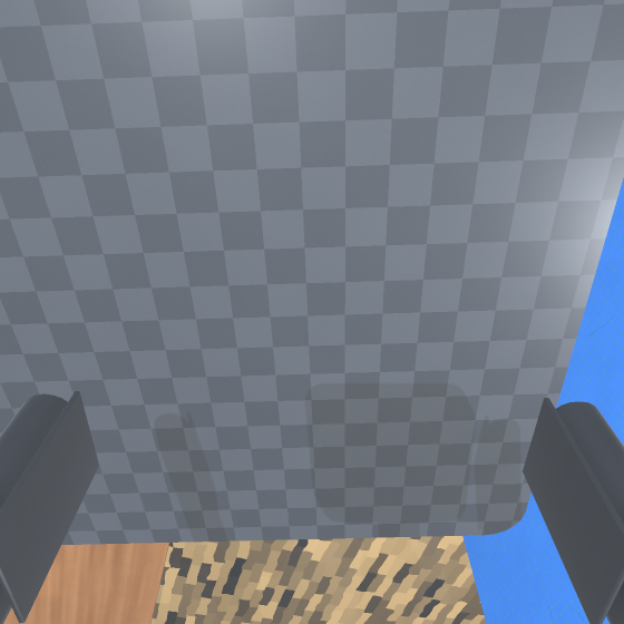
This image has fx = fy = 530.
### Estimate how far from the lens the spot at (553, 230) is.
[A] 7.0 cm [B] 14.2 cm
B

### What's the spatial distance between the spot at (568, 202) and the spot at (468, 363)?
[A] 18.0 cm [B] 10.1 cm [C] 5.6 cm [D] 3.1 cm
C

### Could you estimate how far the spot at (189, 294) is from the camera?
[A] 9.3 cm [B] 15.2 cm
B

### Tell which is farther away: the spot at (289, 441) or the spot at (222, 152).
[A] the spot at (289, 441) [B] the spot at (222, 152)
A

### Does the camera see the spot at (177, 341) at a greater distance than the spot at (568, 202)?
[A] Yes [B] No
A

### What distance separates the spot at (468, 363) from the camera?
[A] 5.0 cm [B] 2.8 cm [C] 9.2 cm [D] 16.7 cm
D

### In the actual world, the spot at (177, 341) is how far from the spot at (289, 441)?
[A] 5.5 cm [B] 19.8 cm [C] 10.4 cm [D] 2.9 cm
A

